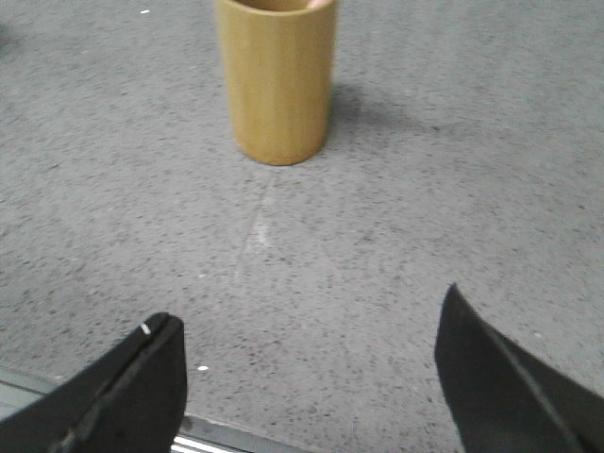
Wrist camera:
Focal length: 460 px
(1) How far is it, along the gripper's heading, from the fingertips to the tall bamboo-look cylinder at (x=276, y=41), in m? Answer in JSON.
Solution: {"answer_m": 0.203}
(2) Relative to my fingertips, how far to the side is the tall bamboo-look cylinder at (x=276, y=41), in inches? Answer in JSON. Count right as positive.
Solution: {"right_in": -0.7}
